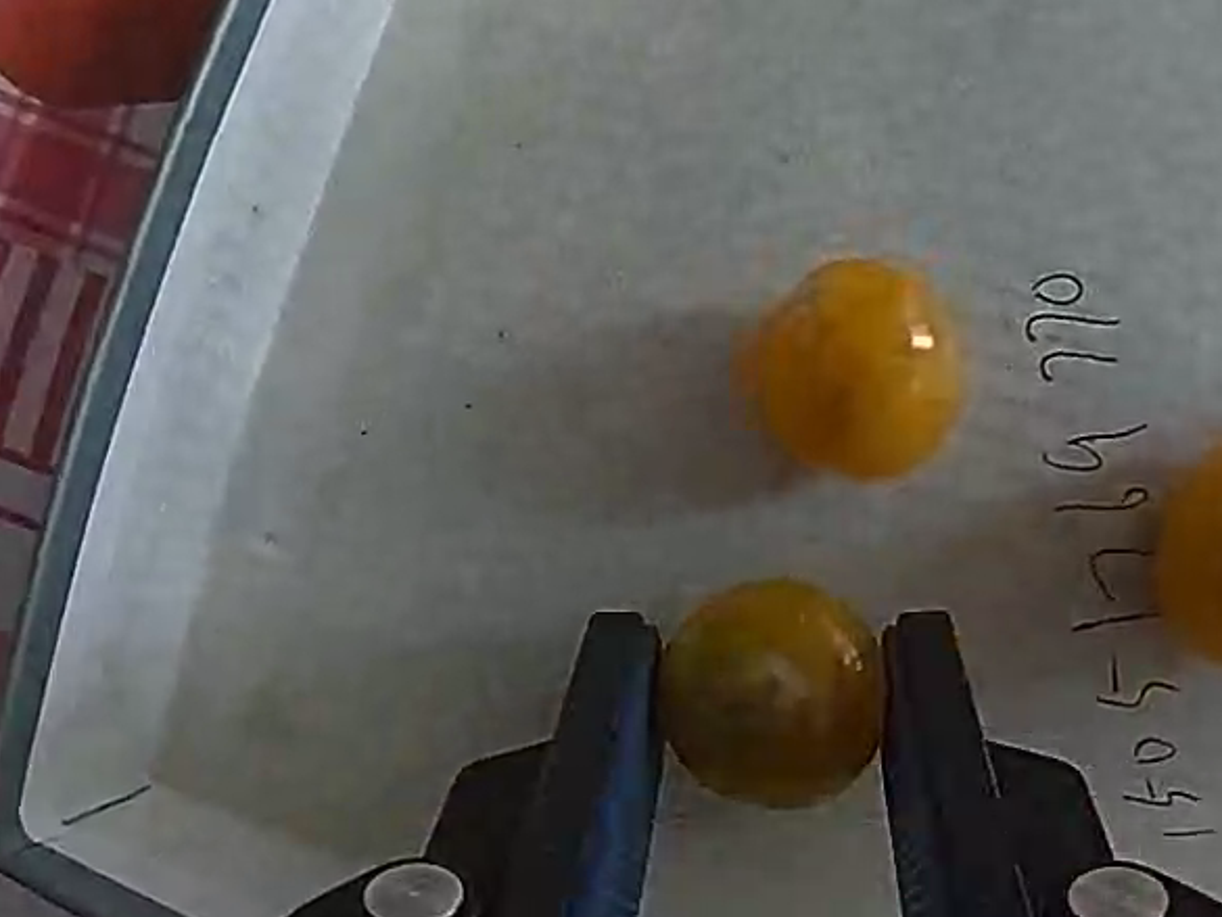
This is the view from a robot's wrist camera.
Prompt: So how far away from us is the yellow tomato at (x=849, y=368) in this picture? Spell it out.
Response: Five inches

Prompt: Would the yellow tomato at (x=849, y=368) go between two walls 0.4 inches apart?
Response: No

